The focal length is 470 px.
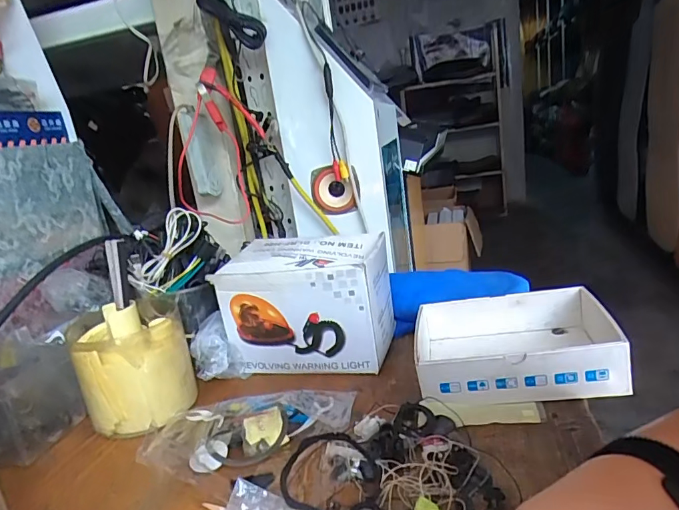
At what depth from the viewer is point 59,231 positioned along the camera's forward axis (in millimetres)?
719

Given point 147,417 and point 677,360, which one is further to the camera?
point 677,360

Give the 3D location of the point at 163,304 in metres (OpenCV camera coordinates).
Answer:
(-0.234, 0.066, 0.617)

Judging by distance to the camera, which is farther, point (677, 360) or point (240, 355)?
point (677, 360)

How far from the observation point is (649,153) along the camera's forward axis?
7.261ft

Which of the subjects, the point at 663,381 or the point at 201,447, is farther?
the point at 663,381

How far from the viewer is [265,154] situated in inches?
30.05

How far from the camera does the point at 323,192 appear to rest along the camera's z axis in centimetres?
73.2

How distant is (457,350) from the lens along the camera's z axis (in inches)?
24.52

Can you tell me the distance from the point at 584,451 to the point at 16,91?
83.3 centimetres

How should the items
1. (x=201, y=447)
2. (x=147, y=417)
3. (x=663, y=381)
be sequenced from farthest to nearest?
(x=663, y=381), (x=147, y=417), (x=201, y=447)

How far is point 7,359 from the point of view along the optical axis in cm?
58.2

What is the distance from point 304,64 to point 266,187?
22.7cm

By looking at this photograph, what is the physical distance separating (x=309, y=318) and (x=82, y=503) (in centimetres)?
29.0

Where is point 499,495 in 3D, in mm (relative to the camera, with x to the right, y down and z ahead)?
(124, 186, 361)

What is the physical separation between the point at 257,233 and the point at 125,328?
0.971 feet

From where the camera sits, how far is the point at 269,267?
1.903ft

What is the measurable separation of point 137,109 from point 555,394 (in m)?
2.629

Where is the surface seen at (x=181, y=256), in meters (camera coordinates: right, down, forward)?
(-0.216, 0.001, 0.637)

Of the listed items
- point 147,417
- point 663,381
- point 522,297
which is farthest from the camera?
point 663,381

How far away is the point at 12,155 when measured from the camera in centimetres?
65.9

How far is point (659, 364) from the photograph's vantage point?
5.582 feet

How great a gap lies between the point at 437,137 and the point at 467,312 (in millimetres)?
970
